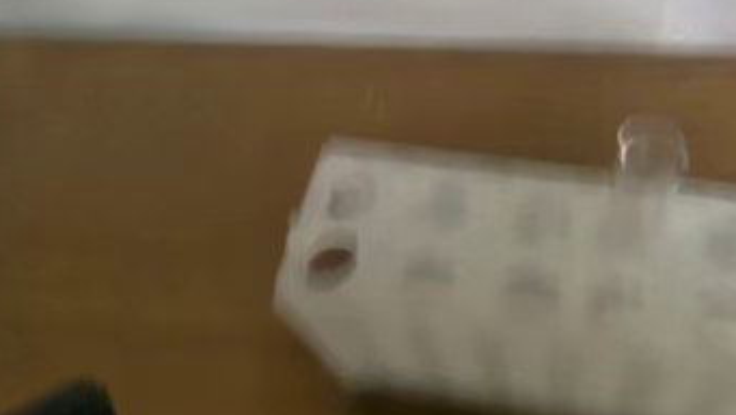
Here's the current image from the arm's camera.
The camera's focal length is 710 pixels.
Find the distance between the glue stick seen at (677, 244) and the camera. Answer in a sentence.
This image doesn't seem to have a glue stick in it.
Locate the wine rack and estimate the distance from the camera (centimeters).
I can't see the wine rack here.
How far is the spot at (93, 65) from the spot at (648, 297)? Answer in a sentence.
Between the spot at (93, 65) and the spot at (648, 297), the distance is 35.2 cm.
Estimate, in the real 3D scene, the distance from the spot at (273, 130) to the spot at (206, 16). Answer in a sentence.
The distance from the spot at (273, 130) to the spot at (206, 16) is 8.6 cm.
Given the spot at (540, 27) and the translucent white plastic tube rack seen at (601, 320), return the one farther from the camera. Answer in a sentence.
Of the spot at (540, 27) and the translucent white plastic tube rack seen at (601, 320), the one with the larger depth is the spot at (540, 27).
